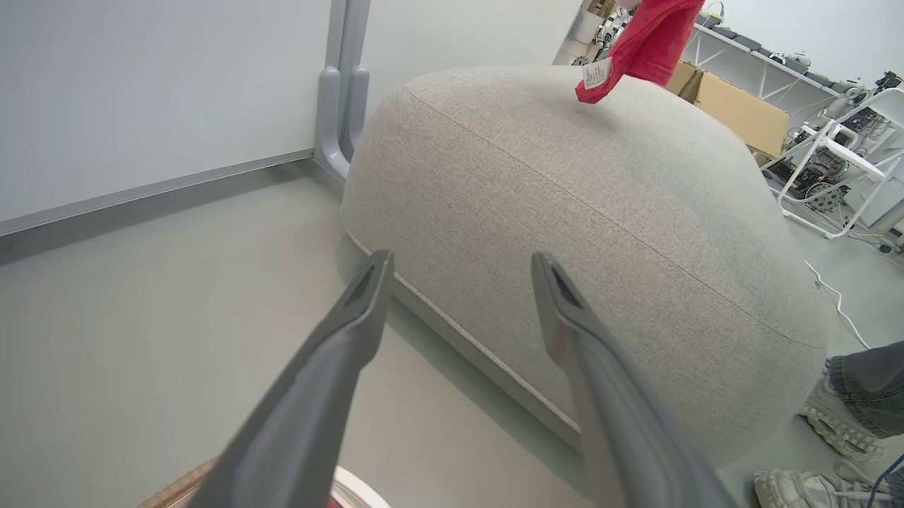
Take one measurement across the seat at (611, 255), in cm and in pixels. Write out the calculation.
True size ≈ 51.6 cm
Endpoints: (407, 83), (796, 412)
Size in pixels = √((796 - 407)² + (412 - 83)²) = 509 px
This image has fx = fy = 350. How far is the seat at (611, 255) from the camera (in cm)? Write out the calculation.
Distance from the camera = focal length × true size / size in pixels = 350 × 51.6 / 509 = 35.5 cm
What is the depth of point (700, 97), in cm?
139.8
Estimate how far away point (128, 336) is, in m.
0.399
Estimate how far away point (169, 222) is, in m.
0.535
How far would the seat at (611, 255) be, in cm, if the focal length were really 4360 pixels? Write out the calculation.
Distance from the camera = focal length × true size / size in pixels = 4360 × 51.6 / 509 = 442.0 cm
